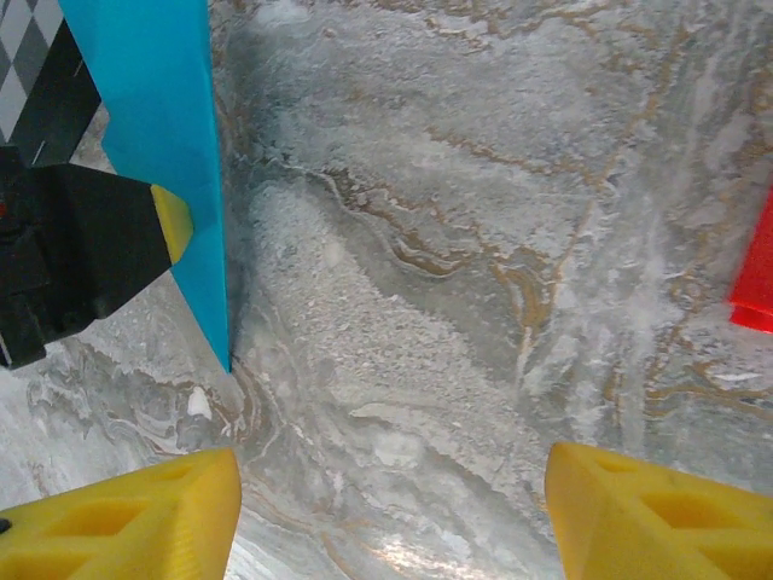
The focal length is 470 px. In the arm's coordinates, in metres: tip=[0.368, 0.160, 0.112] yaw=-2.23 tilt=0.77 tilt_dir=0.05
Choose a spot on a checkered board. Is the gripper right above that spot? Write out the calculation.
Checkered board: pixel (30, 23)
Going straight down, the gripper lands at: (530, 408)
Error right in the picture ~ -0.306 m
Error up in the picture ~ 0.245 m
Picture right, in the arm's axes = (cos(yaw), sin(yaw)) = (cos(-2.23), sin(-2.23)) = (-0.612, -0.790)
Picture up, in the arm's axes = (-sin(yaw), cos(yaw)) = (0.790, -0.612)
Move = error right * picture right + error up * picture up = -0.306 * (-0.612, -0.790) + 0.245 * (0.790, -0.612) = (0.381, 0.092) m
New position = tip + move = (0.368, 0.160) + (0.381, 0.092) = (0.749, 0.252) m
Distance to move = sqrt(0.381**2 + 0.092**2) = 0.392 m
Lined up (within 0.02 m)? 0.392 >= 0.02, so no
